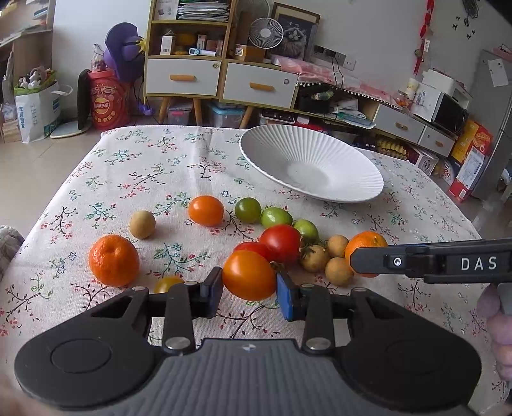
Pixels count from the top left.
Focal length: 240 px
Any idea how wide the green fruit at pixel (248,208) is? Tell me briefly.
0.028 metres

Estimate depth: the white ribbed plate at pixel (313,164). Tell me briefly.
About 0.364 metres from the camera.

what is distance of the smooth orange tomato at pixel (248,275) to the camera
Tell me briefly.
Estimated at 0.139 metres.

